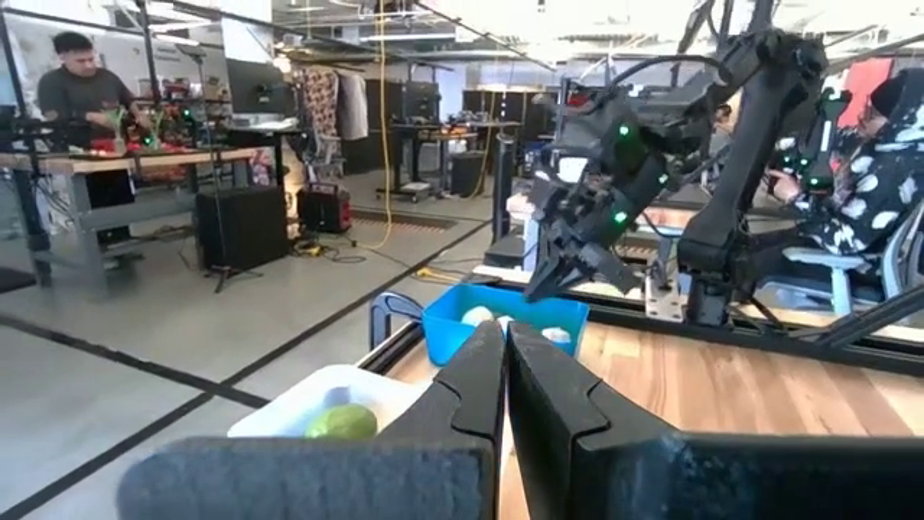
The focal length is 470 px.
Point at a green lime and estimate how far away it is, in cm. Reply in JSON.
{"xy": [348, 421], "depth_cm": 39.6}
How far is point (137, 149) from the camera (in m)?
3.243
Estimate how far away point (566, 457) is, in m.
0.062
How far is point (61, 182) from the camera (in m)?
2.846
